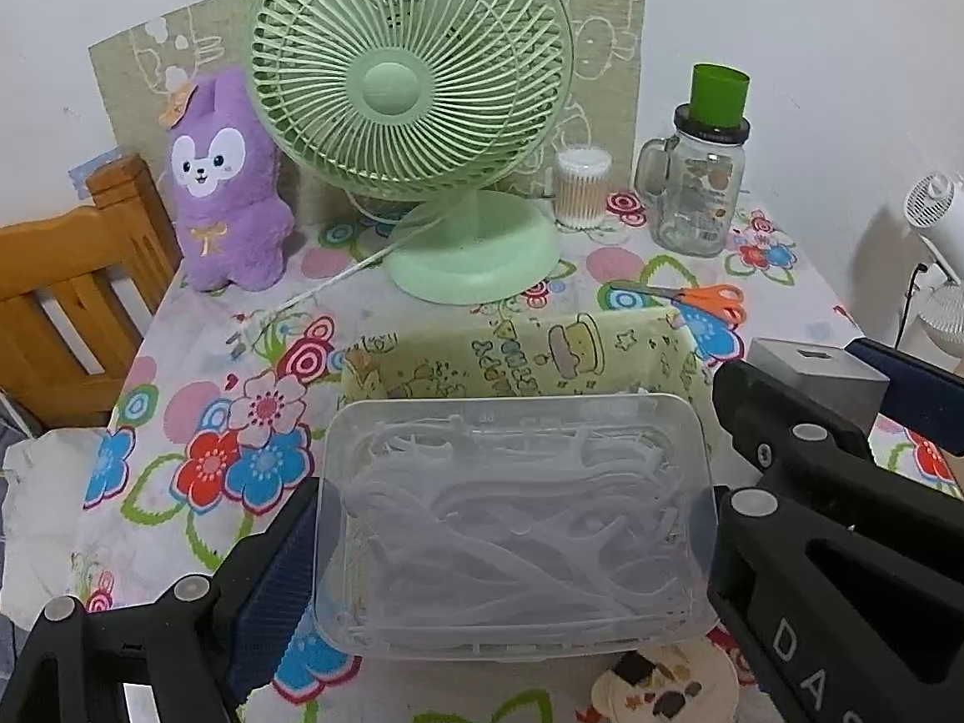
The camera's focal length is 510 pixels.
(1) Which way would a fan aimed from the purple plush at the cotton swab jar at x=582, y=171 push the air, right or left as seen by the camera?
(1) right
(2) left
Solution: (1)
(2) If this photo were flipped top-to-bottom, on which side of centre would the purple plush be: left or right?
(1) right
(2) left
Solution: (2)
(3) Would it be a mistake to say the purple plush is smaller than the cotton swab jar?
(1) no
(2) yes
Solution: (2)
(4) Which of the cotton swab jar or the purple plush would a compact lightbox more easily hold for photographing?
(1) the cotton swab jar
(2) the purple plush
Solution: (1)
